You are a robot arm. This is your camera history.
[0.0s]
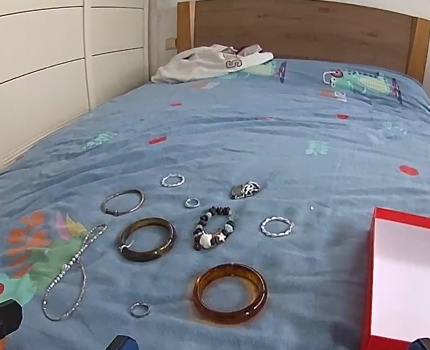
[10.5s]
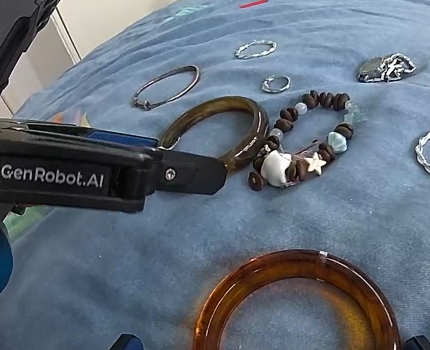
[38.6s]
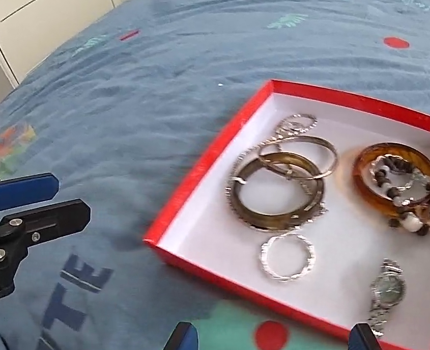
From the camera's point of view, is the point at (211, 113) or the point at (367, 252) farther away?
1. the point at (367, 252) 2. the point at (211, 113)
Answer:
2. the point at (211, 113)
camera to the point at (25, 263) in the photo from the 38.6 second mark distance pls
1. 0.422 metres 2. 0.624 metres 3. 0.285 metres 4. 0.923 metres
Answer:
3. 0.285 metres
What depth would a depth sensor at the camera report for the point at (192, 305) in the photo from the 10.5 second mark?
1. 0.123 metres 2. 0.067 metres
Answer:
1. 0.123 metres
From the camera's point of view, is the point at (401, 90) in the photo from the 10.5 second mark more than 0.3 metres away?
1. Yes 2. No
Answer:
2. No
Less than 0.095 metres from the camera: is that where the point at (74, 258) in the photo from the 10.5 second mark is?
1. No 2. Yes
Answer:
1. No
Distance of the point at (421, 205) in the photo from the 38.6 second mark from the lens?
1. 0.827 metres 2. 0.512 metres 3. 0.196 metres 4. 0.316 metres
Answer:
3. 0.196 metres
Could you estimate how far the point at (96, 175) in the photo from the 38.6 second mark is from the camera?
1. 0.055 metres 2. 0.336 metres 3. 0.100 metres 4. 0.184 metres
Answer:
2. 0.336 metres
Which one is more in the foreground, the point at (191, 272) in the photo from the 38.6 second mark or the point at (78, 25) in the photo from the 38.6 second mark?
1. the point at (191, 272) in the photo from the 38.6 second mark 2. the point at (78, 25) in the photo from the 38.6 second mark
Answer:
1. the point at (191, 272) in the photo from the 38.6 second mark
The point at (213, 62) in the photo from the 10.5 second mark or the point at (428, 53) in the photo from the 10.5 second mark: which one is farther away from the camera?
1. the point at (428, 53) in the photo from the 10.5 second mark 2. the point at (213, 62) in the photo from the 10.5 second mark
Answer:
2. the point at (213, 62) in the photo from the 10.5 second mark
